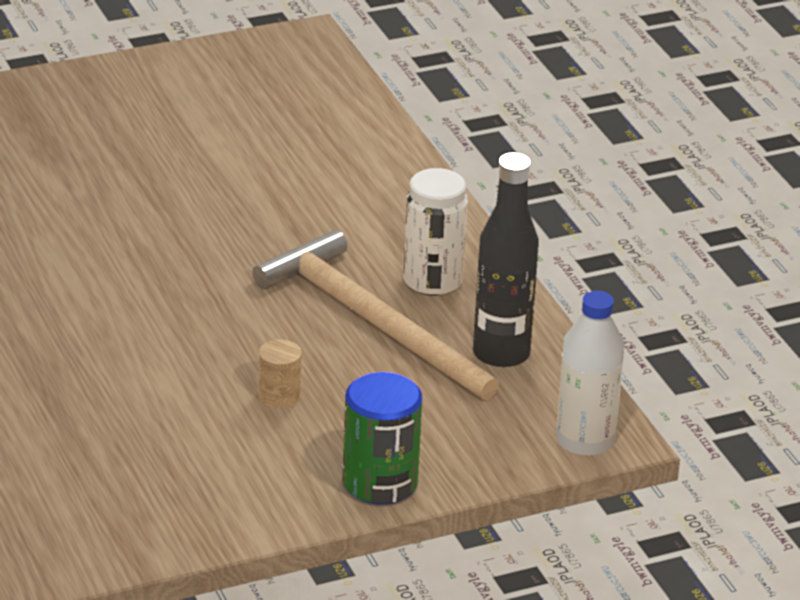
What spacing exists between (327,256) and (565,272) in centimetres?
143.4

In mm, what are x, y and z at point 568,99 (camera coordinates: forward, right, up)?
(5175, 276, 328)

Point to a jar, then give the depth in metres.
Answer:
(435, 232), 3.284 metres

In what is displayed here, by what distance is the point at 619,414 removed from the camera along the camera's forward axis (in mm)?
3178

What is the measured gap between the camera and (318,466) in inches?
121.66

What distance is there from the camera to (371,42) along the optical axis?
17.394ft

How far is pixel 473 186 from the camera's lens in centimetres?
494.9

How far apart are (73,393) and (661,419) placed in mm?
1476

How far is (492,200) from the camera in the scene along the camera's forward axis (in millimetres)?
4918

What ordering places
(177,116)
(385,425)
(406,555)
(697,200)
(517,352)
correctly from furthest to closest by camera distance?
(697,200), (406,555), (177,116), (517,352), (385,425)

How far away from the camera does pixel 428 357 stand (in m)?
3.222

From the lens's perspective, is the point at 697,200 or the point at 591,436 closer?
the point at 591,436

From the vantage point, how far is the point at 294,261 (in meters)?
3.340

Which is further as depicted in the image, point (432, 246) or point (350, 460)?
point (432, 246)

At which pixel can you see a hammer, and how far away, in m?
(371, 308), 3.275 m

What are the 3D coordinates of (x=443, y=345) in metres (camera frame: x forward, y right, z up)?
(3.221, 0.044, -0.046)

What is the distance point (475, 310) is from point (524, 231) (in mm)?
117

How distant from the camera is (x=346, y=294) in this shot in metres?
3.298

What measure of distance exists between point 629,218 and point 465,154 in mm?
303
